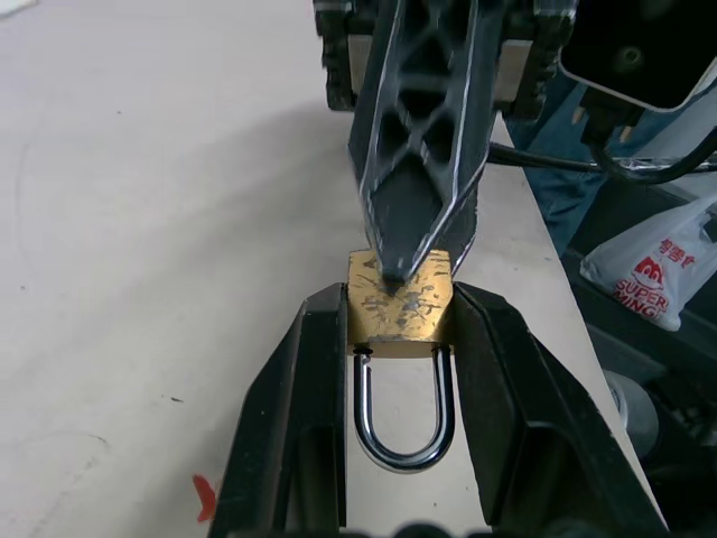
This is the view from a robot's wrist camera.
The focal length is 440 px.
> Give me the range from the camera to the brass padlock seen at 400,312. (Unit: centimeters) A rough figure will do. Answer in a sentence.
In this image, the depth of the brass padlock seen at 400,312 is roughly 9 cm.
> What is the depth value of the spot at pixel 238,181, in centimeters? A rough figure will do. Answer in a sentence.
From the look of it, the spot at pixel 238,181 is 24 cm from the camera.
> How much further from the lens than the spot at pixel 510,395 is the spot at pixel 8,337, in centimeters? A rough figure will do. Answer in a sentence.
Seen from the camera, the spot at pixel 8,337 lies further off than the spot at pixel 510,395 by about 9 cm.
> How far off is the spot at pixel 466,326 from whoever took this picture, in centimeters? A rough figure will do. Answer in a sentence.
Seen from the camera, the spot at pixel 466,326 lies at a depth of 8 cm.
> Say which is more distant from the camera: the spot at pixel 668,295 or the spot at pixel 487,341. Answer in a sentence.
Given the spot at pixel 668,295 and the spot at pixel 487,341, the farther one from the lens is the spot at pixel 668,295.
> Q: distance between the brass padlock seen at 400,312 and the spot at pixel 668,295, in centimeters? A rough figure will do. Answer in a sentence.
The brass padlock seen at 400,312 and the spot at pixel 668,295 sit about 101 cm from each other.
